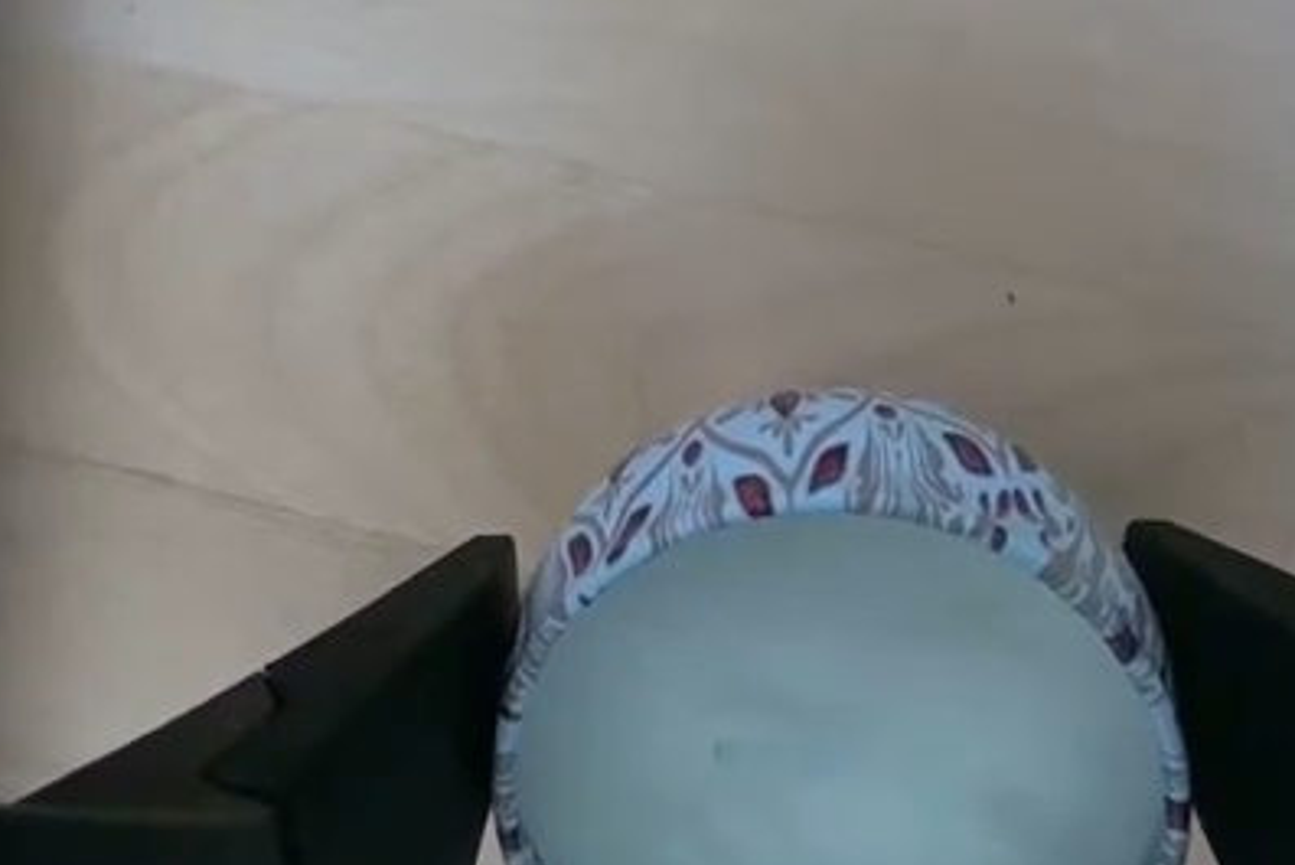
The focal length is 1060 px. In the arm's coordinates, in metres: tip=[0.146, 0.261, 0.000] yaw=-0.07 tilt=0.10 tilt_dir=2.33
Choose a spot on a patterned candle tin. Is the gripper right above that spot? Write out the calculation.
Patterned candle tin: at (843, 683)
Spot straight below the gripper: (809, 567)
Gap right in the image ≈ 0.003 m
Gap up in the image ≈ -0.001 m
Image right, in the arm's axes = (cos(yaw), sin(yaw)) = (cos(-0.07), sin(-0.07)) = (0.998, -0.070)
Image up, in the arm's axes = (-sin(yaw), cos(yaw)) = (0.070, 0.998)
Move = gap right * image right + gap up * image up = 0.003 * (0.998, -0.070) + (-0.001) * (0.070, 0.998) = (0.003, -0.001) m
Target = tip + move = (0.146, 0.261) + (0.003, -0.001) = (0.149, 0.260) m
Length of the move = sqrt(0.003^2 + (-0.001)^2) = 0.003 m
Lined up (within 0.02 m)? 0.003 < 0.02, so yes
